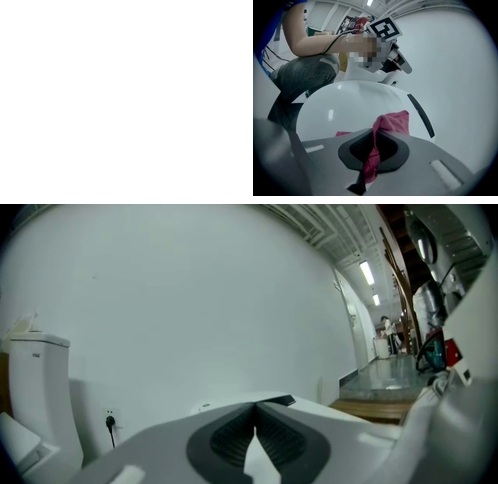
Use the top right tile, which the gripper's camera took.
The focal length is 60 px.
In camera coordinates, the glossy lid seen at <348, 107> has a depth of 5.5 inches.
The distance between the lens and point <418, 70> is 20.3 inches.
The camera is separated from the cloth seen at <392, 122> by 4.3 inches.
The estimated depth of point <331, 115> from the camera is 4.3 inches.
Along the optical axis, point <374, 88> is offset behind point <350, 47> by 4.5 inches.
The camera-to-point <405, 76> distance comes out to 25.5 inches.
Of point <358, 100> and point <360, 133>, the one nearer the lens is point <360, 133>.
